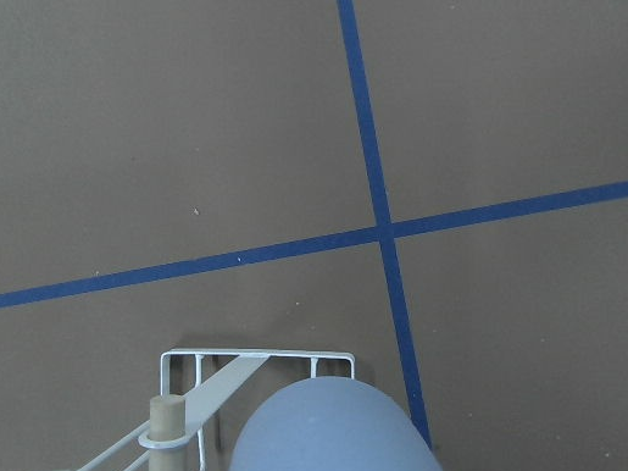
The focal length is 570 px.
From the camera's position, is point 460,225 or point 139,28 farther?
point 139,28

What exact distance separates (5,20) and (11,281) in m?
0.19

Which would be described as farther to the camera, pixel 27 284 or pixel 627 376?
pixel 27 284

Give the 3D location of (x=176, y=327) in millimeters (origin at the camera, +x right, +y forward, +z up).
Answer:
(-97, 397, -65)

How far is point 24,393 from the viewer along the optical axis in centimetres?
41.2

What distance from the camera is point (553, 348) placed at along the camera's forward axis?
0.36m

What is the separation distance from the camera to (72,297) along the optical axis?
16.06 inches

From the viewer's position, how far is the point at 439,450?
1.218ft

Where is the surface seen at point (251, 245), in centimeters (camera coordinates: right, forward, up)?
(-4.3, 39.0, -0.7)

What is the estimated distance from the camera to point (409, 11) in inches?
14.89

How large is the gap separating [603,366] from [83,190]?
37.1 cm

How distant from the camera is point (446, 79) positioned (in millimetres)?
374

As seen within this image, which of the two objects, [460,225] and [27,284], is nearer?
[460,225]

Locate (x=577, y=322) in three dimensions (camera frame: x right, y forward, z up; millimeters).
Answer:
(167, 361, -56)

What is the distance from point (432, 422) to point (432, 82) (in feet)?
0.73

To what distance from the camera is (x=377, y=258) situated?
378 mm

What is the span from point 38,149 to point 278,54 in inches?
7.42

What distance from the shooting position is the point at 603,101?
0.36 meters

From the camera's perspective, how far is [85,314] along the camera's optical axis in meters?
0.41

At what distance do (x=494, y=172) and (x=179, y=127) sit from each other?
0.707 feet

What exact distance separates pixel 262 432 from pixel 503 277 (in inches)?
9.66
